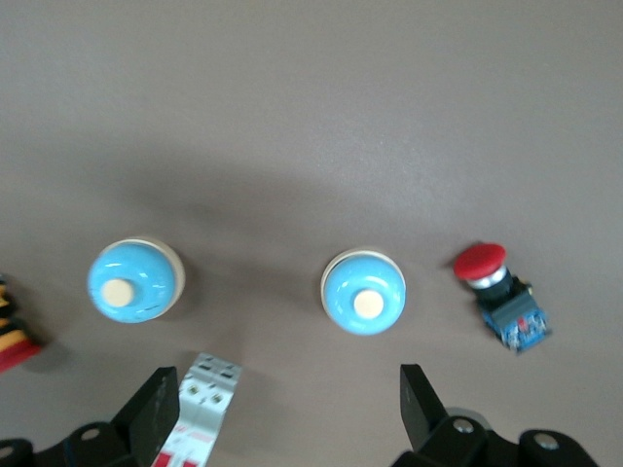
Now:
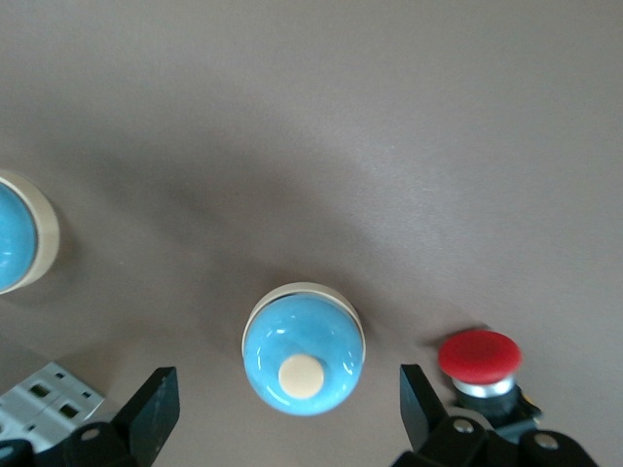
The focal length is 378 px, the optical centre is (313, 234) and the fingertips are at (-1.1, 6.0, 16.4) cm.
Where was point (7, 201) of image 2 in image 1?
[150, 253]
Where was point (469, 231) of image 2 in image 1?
[449, 181]
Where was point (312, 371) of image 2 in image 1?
[375, 298]
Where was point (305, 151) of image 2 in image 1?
[325, 163]
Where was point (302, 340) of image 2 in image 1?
[362, 283]
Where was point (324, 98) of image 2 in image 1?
[327, 126]
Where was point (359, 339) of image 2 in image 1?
[398, 274]
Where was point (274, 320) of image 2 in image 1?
[340, 277]
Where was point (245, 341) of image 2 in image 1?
[325, 298]
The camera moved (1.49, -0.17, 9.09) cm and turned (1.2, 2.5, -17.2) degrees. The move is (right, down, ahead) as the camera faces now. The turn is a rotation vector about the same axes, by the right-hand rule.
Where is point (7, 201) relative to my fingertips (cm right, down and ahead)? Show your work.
Match in image 1: (150, 253)
Lens distortion: small
Without the rotation = (150, 253) rotated by (-1.2, -2.5, 17.2) degrees = (131, 209)
Parallax in x = 131 - 7 = 124 px
Pixels from centre = 131 - 313 = -182 px
Depth = (focal length * move right - pixels from centre * move ahead) / parallax = (378 * 1.49 - (-182) * 9.09) / 124 = (563.22 - (-1654.38)) / 124 = 2217.6 / 124 = 17.9 cm
Right of the camera ~ -14.7 cm
Down from the camera ~ -1.6 cm
From the fingertips = (right, down, depth) - fingertips = (-14.7, -1.6, 17.9) - (-1.1, 6.0, 16.4) = (-13.6, -7.6, 1.5) cm
Between the fingers? no
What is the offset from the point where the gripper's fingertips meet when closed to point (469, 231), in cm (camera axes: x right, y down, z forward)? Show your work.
Match in image 1: (449, 181)
Lens distortion: small
Without the rotation = (449, 181) rotated by (-1.2, -2.5, 17.2) degrees = (439, 229)
Parallax in x = 439 - 469 = -30 px
Pixels from centre = 439 - 313 = 126 px
Depth = (focal length * move right - pixels from centre * move ahead) / parallax = (378 * 1.49 - 126 * 9.09) / (-30) = (563.22 - 1145.34) / (-30) = -582.12 / (-30) = 19.4 cm
Right of the camera = (x - centre x) * depth / focal length = (469 - 313) * 19.4 / 378 = 8.0 cm
Down from the camera = (y - centre y) * depth / focal length = (231 - 234) * 19.4 / 378 = -0.2 cm
From the fingertips = (right, down, depth) - fingertips = (8.0, -0.2, 19.4) - (-1.1, 6.0, 16.4) = (9.1, -6.2, 3.0) cm
Between the fingers? no
